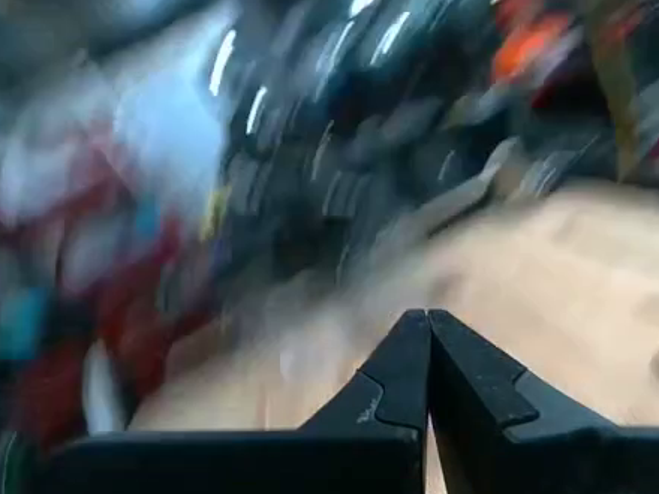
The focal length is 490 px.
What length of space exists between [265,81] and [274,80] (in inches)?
0.86

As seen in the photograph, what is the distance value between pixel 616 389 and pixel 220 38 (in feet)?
3.70

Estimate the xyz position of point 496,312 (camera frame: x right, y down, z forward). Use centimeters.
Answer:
(19.1, 7.4, 54.1)

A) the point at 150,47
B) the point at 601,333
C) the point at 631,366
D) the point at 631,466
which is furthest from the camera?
the point at 150,47

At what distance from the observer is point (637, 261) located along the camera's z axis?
0.46 metres

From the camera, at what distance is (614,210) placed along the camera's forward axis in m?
0.58

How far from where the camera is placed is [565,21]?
1.11 meters

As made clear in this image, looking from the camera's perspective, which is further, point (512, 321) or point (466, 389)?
point (512, 321)

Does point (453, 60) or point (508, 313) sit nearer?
point (508, 313)

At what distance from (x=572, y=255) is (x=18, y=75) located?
3.753 ft

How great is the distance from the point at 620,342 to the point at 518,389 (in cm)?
37.9

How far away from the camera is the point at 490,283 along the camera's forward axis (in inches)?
24.09

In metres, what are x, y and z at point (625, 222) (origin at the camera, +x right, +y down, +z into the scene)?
(0.345, -0.029, 0.535)

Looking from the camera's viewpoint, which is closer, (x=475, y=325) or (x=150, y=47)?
(x=475, y=325)

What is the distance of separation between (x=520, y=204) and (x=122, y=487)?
2.725 feet

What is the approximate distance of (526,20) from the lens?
1127 mm

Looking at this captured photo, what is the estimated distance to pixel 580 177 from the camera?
2.475ft

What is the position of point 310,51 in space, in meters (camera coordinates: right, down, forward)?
(-0.043, -0.480, 1.209)

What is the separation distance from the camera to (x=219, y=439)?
3.7 cm

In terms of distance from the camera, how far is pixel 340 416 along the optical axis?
0.06m

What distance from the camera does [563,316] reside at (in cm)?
45.3

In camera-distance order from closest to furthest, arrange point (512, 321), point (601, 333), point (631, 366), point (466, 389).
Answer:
point (466, 389) → point (631, 366) → point (601, 333) → point (512, 321)

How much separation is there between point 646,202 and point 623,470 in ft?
2.07
